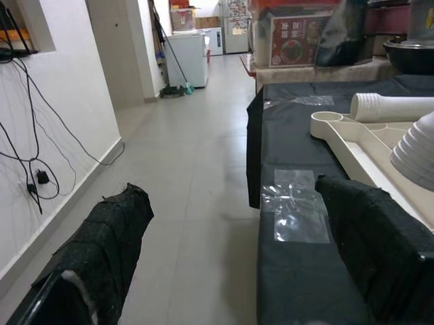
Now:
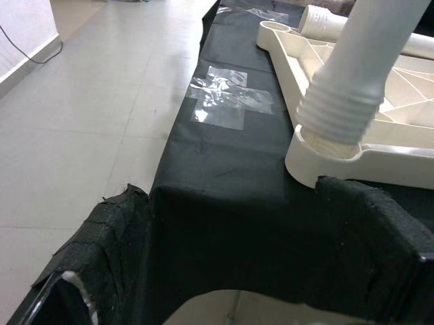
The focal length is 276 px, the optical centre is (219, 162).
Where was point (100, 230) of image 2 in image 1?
on the gripper
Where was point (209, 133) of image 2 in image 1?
[299, 254]
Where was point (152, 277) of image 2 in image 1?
out of view
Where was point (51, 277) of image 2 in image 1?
on the gripper
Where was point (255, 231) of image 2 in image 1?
out of view
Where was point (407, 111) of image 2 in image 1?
out of view
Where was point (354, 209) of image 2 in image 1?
on the gripper
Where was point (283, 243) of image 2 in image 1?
out of view
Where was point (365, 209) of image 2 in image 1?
on the gripper
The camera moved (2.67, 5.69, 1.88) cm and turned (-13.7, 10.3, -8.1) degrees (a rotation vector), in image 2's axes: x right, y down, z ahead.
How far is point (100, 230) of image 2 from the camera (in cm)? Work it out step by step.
Same point in image 1: it moves with the camera, so can't triangulate
Depth ≈ 7.0 cm
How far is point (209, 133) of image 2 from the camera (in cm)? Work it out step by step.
Same point in image 1: (299, 254)
Lens distortion: small
Without the rotation = (299, 254) rotated by (13.7, -10.3, 8.1) degrees = (237, 189)
Disparity in y = 189 − 133 = 56 px
Pixels from centre = 189 − 162 = 27 px
Depth = (focal length × move down − pixels from centre × move ahead) / disparity = (276 × 5.69 − 27 × 1.88) / 56 = (1570.44 − 50.76) / 56 = 1519.68 / 56 = 27.1 cm
